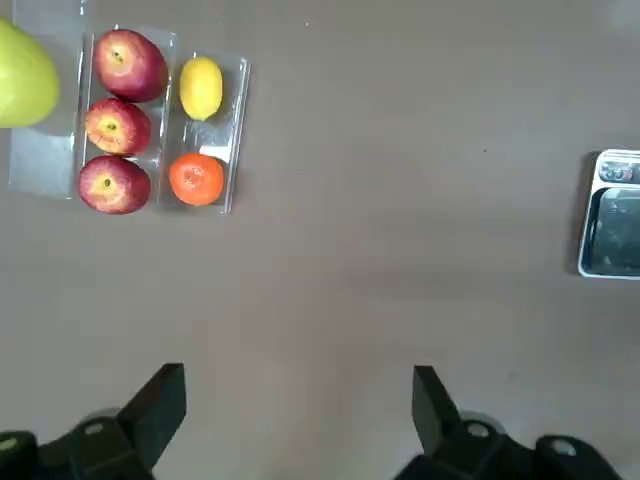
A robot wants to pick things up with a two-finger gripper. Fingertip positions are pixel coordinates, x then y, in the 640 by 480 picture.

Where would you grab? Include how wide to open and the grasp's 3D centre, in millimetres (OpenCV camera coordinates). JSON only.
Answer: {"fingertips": [[199, 147], [199, 210]], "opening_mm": 90, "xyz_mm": [-178, -96, 562]}

